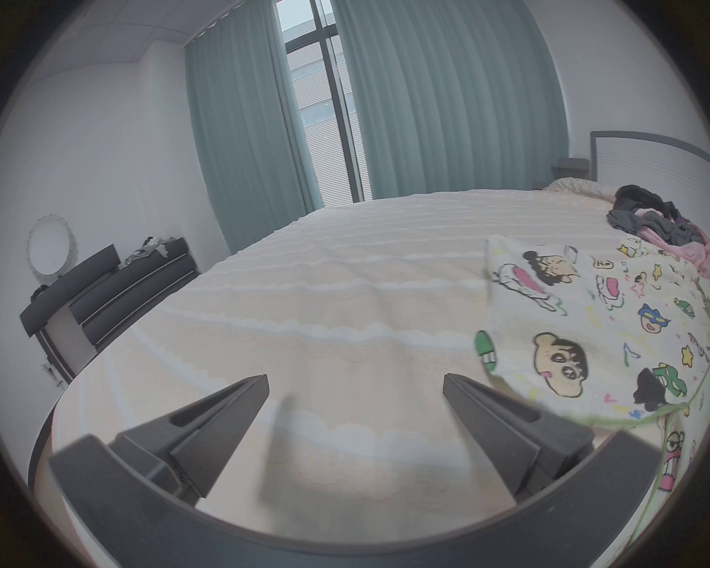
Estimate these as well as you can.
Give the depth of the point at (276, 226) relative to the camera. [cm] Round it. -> 169cm
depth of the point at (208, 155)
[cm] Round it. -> 141cm
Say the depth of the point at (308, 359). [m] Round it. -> 0.14m
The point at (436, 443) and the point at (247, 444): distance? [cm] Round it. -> 10cm
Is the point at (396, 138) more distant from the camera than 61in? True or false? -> False
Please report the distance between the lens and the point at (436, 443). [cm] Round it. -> 7cm
